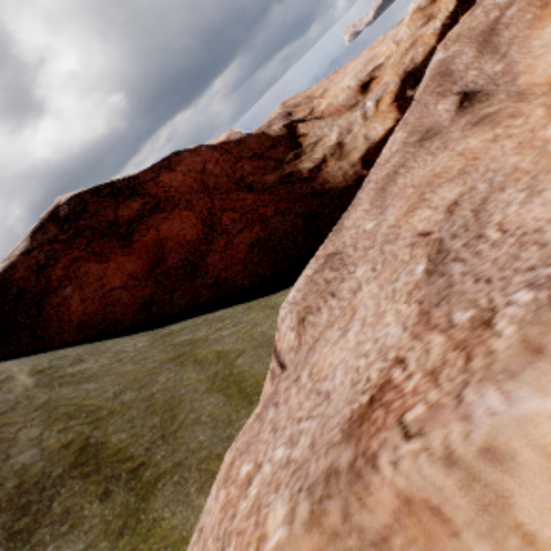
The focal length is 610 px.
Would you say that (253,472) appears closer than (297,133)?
Yes

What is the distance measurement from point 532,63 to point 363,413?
41.7ft

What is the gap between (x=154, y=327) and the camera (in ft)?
76.8

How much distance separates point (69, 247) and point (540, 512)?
2478cm

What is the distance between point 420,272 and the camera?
357 inches

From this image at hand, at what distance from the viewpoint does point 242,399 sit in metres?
13.2

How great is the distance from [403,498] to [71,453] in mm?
9767

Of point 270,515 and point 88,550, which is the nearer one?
point 270,515

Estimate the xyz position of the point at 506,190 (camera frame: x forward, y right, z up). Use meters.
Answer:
(9.33, 3.57, 1.35)

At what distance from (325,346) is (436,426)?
401 centimetres

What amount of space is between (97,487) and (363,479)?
25.9ft

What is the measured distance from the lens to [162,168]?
28.9 metres

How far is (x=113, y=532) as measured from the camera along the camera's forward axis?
10.9 meters

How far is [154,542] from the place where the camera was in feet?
33.8

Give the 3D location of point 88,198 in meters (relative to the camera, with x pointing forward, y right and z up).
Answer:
(27.35, -8.50, 3.61)

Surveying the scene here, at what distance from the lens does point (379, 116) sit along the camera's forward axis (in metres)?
32.5

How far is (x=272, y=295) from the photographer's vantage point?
22.6 meters

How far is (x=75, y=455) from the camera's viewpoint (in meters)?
13.3

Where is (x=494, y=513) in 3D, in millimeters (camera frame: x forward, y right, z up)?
(4860, 1673, -1786)

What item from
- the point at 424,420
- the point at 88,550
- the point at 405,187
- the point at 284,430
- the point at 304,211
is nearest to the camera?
the point at 424,420

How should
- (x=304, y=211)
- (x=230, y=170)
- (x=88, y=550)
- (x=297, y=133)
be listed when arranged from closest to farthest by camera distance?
(x=88, y=550), (x=304, y=211), (x=230, y=170), (x=297, y=133)

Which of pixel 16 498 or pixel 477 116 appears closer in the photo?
pixel 16 498

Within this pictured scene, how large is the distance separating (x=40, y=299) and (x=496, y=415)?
22758mm
